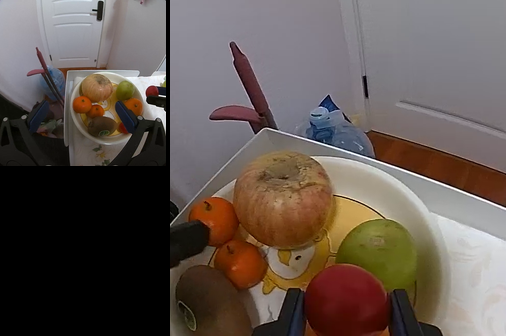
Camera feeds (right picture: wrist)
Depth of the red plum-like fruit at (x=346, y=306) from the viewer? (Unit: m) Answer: It's about 0.099 m away.
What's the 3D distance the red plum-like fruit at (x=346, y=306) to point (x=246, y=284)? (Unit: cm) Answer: Around 12.8 cm, point to point.
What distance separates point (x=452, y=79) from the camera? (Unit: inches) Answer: Estimated at 41.9 in.
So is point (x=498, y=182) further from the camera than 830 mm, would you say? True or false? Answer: true
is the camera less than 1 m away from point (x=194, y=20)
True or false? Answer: true
